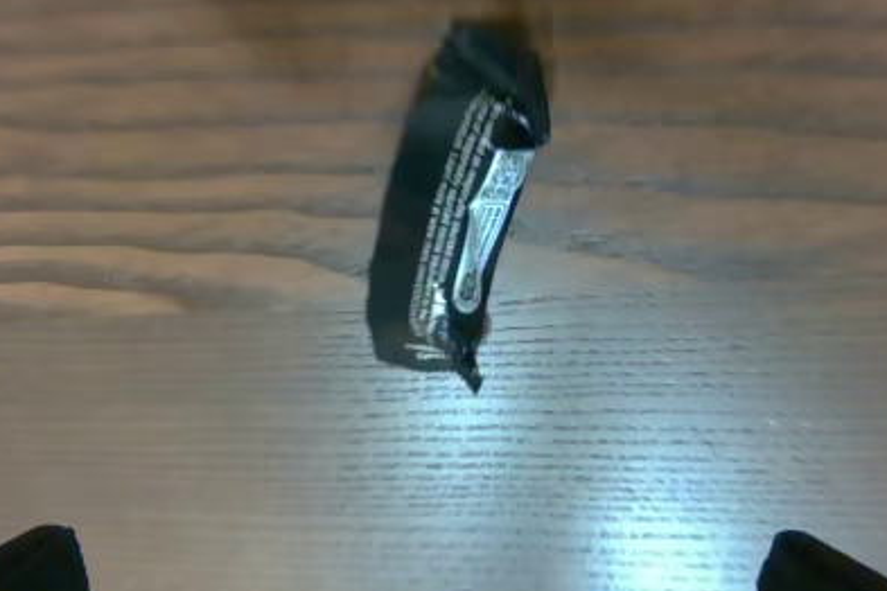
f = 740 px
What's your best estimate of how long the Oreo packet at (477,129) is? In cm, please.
About 8.4 centimetres.
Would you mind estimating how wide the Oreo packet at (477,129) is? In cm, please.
About 2.8 centimetres.
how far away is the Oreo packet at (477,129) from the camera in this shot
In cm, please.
About 15.3 centimetres.
